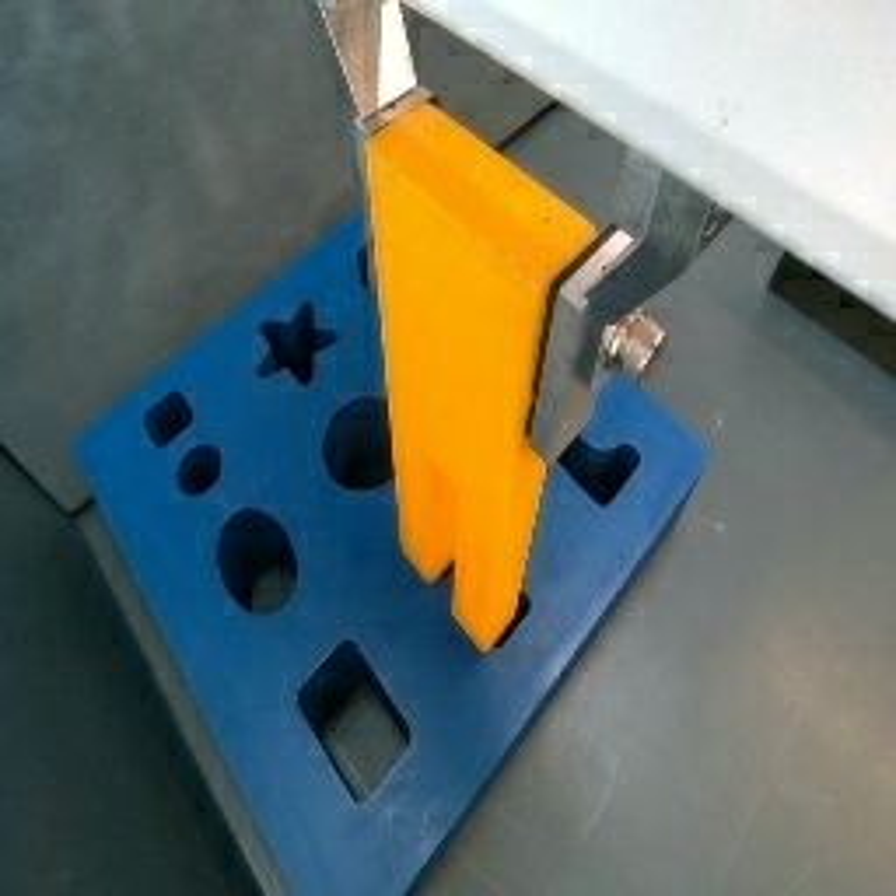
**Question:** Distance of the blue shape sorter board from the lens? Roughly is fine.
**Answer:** 263 mm

